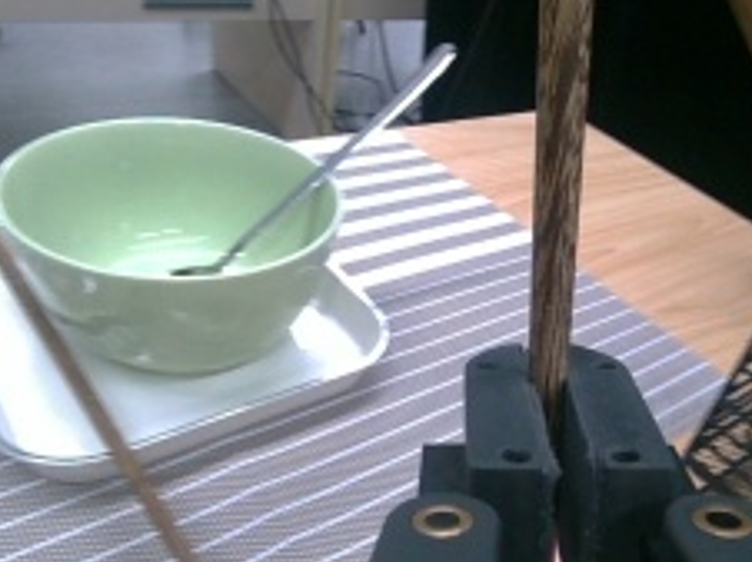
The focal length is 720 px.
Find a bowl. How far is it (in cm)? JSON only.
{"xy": [131, 194], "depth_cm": 30.4}
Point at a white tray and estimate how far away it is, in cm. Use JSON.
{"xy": [174, 410], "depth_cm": 27.2}
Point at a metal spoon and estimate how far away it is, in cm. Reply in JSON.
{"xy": [444, 54], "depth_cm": 30.1}
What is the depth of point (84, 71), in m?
1.782
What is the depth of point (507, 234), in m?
0.429
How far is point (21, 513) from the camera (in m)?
0.230
